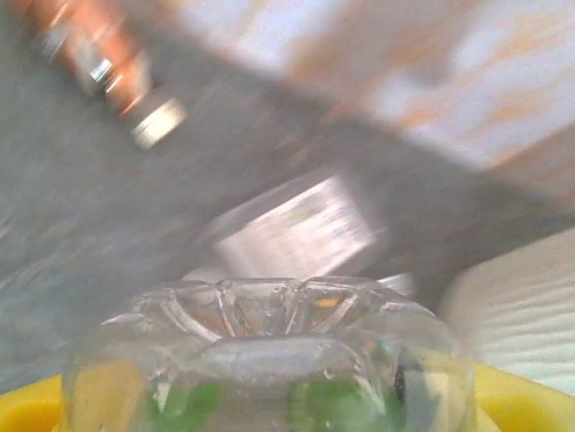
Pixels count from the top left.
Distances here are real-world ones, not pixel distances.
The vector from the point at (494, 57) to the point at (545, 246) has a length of 0.176 m.
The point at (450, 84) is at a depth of 0.455 m.
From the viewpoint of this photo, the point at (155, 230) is 0.332 m away.
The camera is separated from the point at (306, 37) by 0.412 m.
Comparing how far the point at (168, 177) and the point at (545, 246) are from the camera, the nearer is the point at (168, 177).
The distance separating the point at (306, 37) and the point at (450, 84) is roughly 0.153 m.
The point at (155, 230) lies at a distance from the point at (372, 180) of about 0.234 m.
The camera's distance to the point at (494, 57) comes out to 0.421 m.
